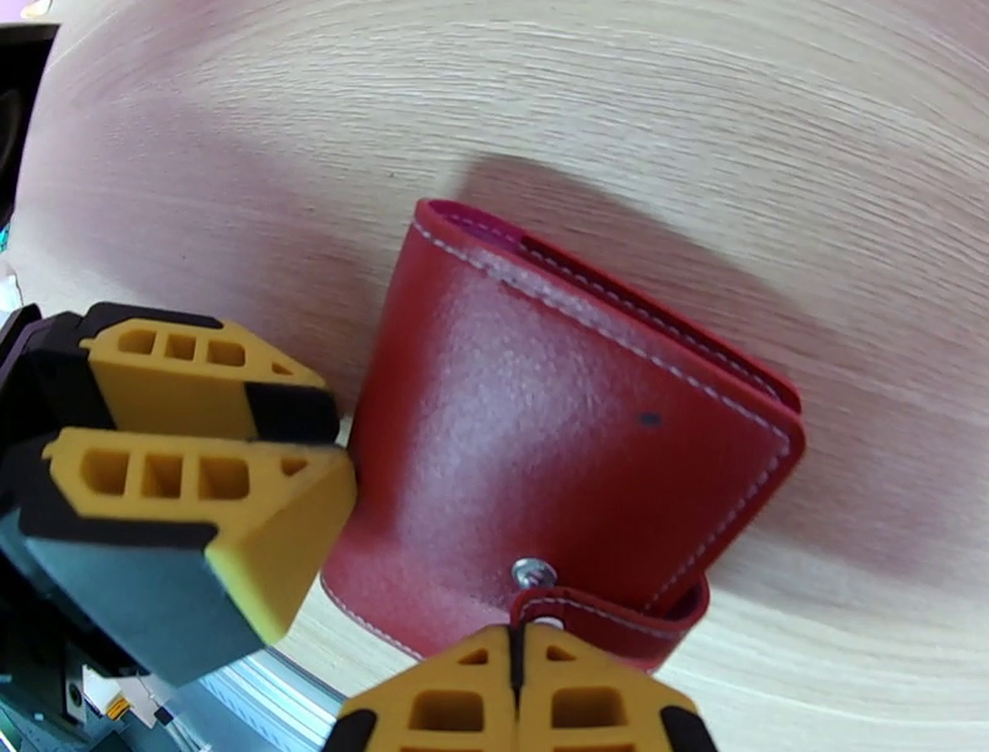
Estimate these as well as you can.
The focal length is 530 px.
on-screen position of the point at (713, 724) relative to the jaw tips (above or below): below
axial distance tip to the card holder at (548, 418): 1.0 cm
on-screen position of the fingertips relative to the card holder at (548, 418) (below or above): below
